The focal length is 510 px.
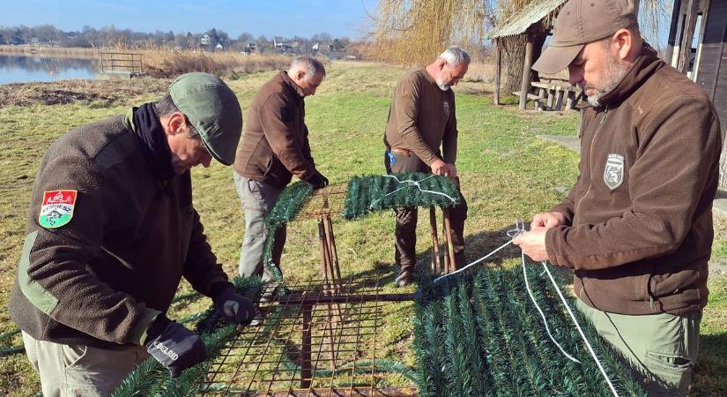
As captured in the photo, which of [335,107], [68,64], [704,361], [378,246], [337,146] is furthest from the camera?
[68,64]

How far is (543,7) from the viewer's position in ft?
40.5

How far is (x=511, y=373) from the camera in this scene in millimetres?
1497

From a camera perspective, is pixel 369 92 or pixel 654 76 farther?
pixel 369 92

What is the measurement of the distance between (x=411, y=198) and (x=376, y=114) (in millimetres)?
12652

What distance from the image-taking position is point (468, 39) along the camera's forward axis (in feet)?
50.6

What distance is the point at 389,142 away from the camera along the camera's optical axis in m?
4.38

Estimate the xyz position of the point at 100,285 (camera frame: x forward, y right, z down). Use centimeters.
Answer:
(147, -76, 25)

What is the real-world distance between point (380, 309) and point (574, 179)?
19.2 feet

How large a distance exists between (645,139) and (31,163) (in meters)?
10.2

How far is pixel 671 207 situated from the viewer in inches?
54.1

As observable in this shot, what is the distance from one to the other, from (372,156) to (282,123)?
602 cm

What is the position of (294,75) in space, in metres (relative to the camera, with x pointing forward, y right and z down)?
(3.86, -0.52, -0.94)

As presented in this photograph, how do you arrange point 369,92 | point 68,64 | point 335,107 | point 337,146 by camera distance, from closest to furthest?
1. point 337,146
2. point 335,107
3. point 369,92
4. point 68,64

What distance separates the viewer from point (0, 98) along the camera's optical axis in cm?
1595

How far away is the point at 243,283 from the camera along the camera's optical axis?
229 cm

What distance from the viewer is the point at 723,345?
3205mm

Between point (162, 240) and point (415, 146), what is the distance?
259cm

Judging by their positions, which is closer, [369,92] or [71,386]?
[71,386]

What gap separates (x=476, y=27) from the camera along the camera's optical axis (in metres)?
15.3

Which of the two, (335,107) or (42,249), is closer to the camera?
(42,249)

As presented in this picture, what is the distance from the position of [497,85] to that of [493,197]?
1005 centimetres

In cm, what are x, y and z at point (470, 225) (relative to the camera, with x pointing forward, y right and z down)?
(575, 121, 31)
